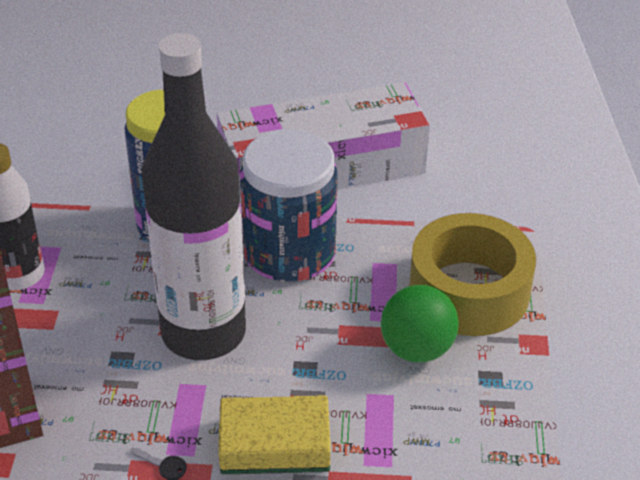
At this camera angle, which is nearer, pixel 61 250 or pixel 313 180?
pixel 313 180

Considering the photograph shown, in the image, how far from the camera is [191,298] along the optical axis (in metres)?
1.012

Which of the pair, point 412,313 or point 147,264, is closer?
point 412,313

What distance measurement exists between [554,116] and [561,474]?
474 mm

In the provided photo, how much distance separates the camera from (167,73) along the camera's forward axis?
0.889 m

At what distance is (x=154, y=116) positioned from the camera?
1.087 m

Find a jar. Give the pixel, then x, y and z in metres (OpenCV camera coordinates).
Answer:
[289,205], at (-0.026, -0.030, 1.064)

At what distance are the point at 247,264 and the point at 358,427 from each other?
0.710 ft

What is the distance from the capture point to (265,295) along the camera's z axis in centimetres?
112.3

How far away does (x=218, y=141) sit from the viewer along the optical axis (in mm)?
941

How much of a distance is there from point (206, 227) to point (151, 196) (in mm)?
49

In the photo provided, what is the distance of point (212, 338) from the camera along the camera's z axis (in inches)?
41.26

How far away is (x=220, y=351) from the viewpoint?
1063 mm

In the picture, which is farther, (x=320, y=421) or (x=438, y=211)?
(x=438, y=211)

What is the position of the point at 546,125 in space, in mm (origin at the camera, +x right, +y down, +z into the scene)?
(242, -122, 1312)

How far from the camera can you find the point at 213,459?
3.241ft

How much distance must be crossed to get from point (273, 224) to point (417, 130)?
209 mm

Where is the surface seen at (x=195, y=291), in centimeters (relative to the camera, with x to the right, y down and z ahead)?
(-10.2, 4.2, 100.6)
